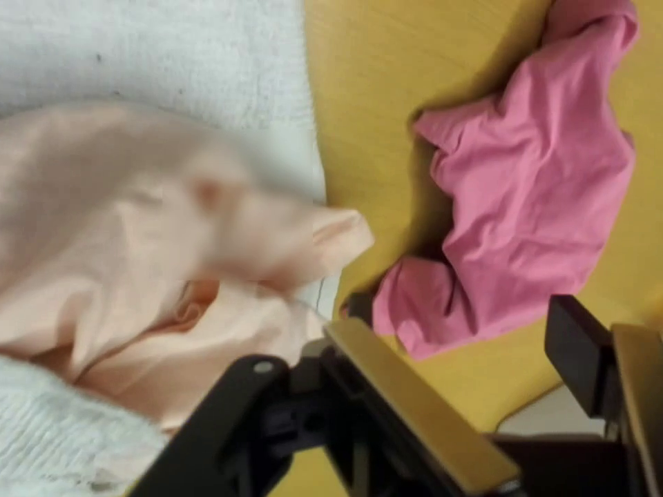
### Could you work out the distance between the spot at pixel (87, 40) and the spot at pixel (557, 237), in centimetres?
about 34 cm

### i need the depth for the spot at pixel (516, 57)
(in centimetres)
about 33 cm

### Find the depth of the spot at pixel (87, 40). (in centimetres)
about 22 cm

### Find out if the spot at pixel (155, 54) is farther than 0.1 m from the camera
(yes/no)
yes

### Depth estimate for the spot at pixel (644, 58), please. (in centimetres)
about 41 cm

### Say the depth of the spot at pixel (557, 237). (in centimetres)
about 39 cm

